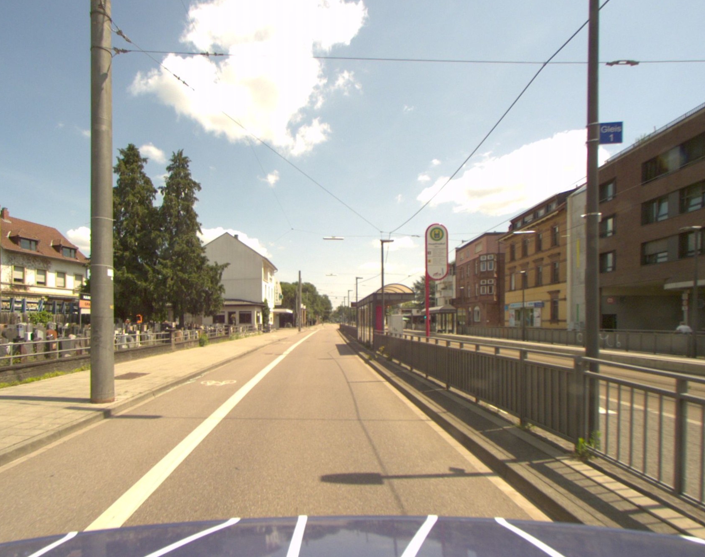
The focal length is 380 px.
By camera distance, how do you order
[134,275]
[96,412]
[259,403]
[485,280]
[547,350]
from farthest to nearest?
[485,280] > [134,275] > [547,350] > [259,403] > [96,412]

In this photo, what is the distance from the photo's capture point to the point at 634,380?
12140 mm

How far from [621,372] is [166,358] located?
54.3 ft

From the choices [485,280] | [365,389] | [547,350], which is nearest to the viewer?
[365,389]

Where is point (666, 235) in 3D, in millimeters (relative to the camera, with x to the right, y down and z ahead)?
(20727, -2605, 29525)

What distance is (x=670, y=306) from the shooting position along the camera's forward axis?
1430 inches

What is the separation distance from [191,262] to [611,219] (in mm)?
34485

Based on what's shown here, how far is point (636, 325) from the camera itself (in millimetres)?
35934

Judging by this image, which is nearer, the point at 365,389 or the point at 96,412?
the point at 96,412

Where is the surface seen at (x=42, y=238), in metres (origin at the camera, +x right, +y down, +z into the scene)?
(-33.69, -4.41, 38.15)

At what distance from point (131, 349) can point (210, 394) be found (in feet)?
30.8

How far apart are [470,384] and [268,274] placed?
2022 inches

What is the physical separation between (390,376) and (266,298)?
147 feet

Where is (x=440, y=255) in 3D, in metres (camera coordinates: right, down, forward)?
(2.02, -0.51, 9.79)

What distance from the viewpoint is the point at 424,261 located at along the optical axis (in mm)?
9740

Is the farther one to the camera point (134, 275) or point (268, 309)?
point (268, 309)

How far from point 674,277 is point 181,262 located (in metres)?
34.2

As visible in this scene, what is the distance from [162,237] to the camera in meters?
29.0

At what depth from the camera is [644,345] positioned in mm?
17585

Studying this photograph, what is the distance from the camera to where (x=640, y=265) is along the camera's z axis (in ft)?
103

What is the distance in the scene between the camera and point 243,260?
52.4 m

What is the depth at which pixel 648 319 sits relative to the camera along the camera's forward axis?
118ft

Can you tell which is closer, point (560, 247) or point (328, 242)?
point (328, 242)
